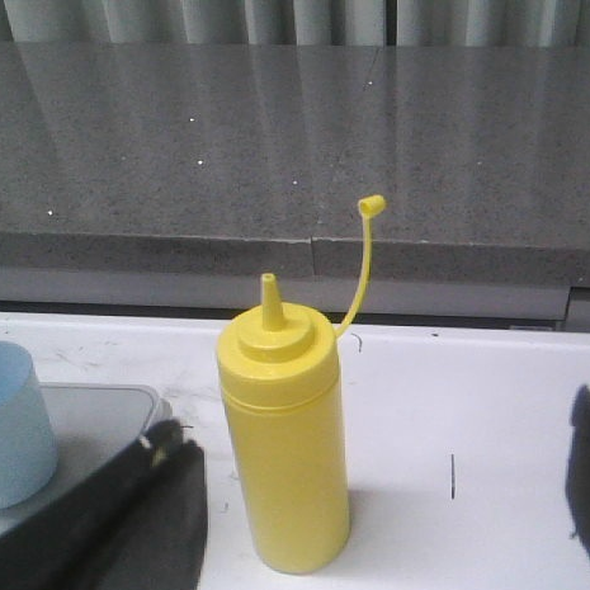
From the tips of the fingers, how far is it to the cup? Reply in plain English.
30.8 cm away.
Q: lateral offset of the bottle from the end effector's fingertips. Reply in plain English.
4.7 cm left or so.
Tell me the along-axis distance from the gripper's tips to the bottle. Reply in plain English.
Something like 16.7 cm.
